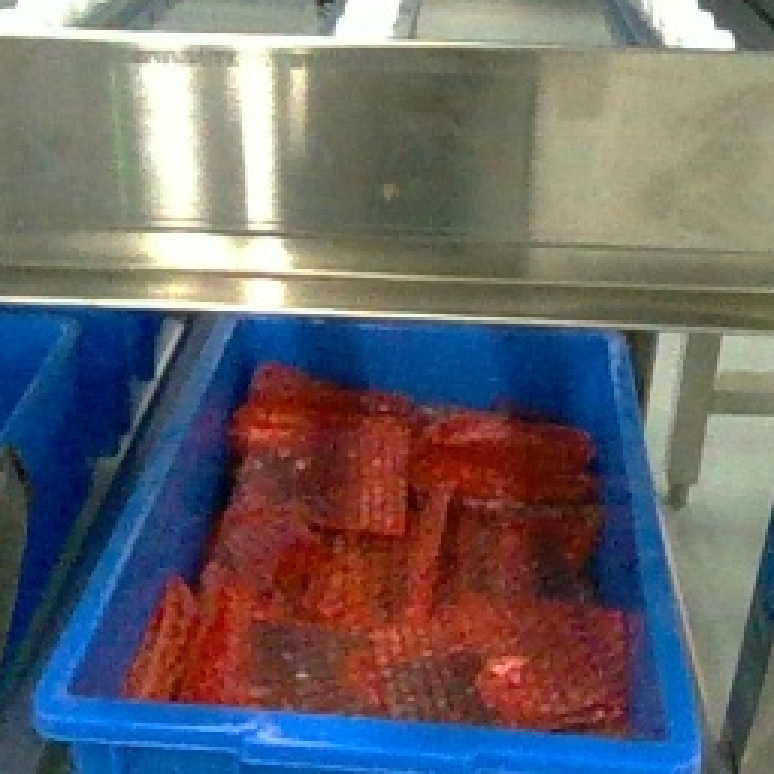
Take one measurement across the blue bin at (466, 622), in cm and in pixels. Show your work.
True span ≈ 34.9 cm
Opposite edges: (75, 616), (683, 626)
Apparent span = √((683 − 75)² + (626 − 616)²) = 608 px
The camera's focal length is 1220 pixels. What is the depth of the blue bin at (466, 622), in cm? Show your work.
Distance from the camera = focal length × true span / apparent span = 1220 × 34.9 / 608 = 70.0 cm
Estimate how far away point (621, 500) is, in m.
0.86
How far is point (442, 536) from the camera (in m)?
0.88
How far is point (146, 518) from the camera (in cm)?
78.5
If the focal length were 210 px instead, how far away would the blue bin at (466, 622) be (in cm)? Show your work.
Distance from the camera = focal length × true span / apparent span = 210 × 34.9 / 608 = 12.1 cm
